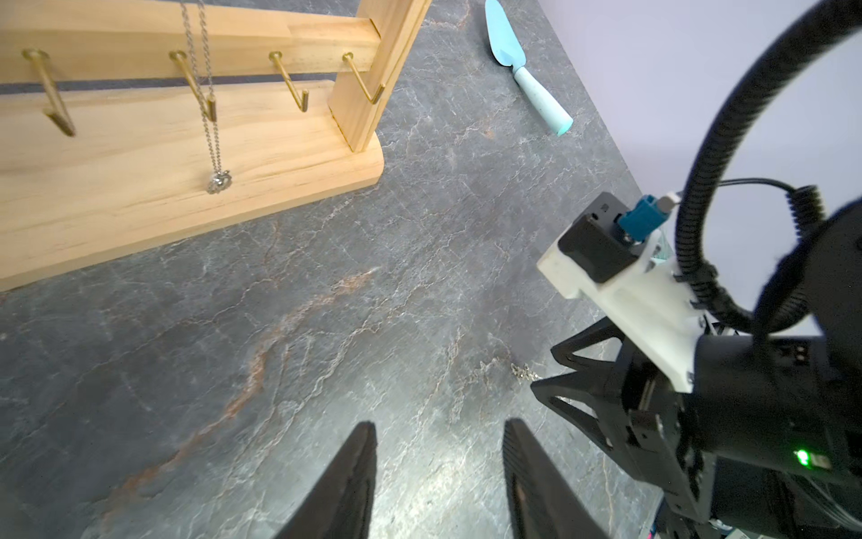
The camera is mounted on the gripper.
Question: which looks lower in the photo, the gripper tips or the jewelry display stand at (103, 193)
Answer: The gripper tips.

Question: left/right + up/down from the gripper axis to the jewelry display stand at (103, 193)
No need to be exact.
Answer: 17cm to the left, 5cm up.

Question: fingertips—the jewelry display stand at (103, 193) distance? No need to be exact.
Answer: 20cm.

